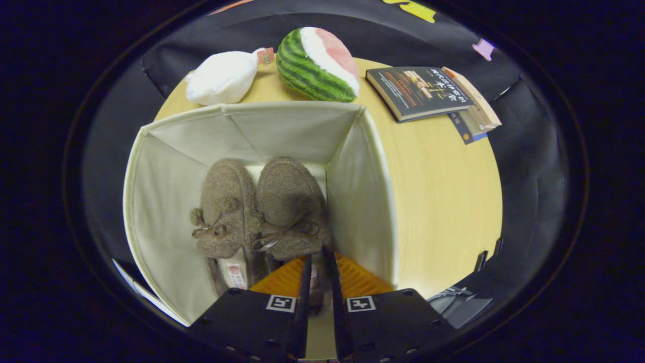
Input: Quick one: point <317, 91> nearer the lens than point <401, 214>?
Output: yes
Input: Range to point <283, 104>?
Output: 8.7 centimeters
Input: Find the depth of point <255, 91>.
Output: 27.0 centimeters
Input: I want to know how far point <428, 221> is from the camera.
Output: 26.5 centimeters
